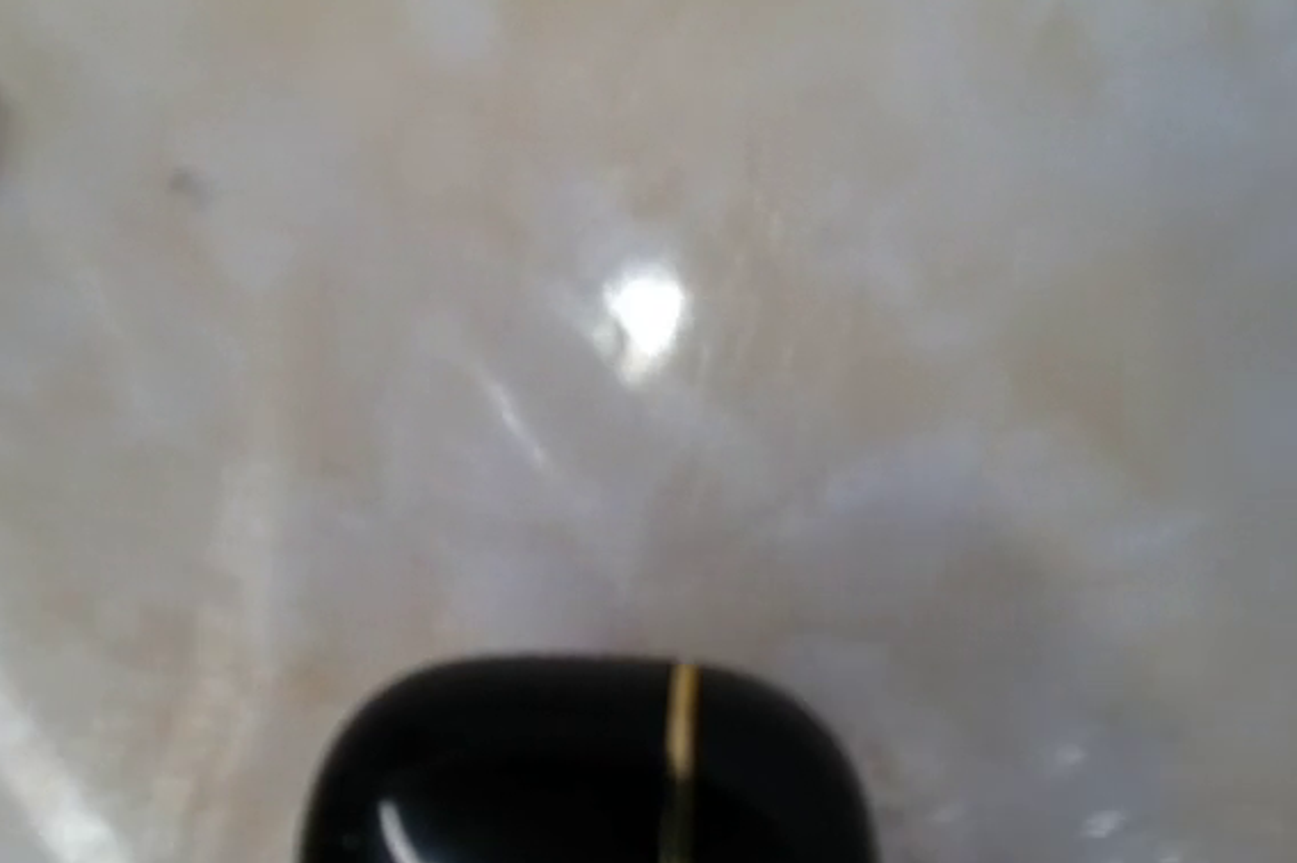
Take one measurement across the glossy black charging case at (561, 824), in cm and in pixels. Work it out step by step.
Physical size: about 4.4 cm
Edges: (304, 824), (868, 824)
Size in pixels = 868 - 304 = 564 px
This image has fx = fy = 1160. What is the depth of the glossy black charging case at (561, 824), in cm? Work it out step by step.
Distance = focal length * physical size / size in pixels = 1160 * 4.4 / 564 = 9.0 cm
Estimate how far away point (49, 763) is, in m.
0.129
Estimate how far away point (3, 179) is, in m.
0.133
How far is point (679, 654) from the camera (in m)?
0.124
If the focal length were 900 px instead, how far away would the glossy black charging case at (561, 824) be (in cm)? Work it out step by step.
Distance = focal length * physical size / size in pixels = 900 * 4.4 / 564 = 7.0 cm
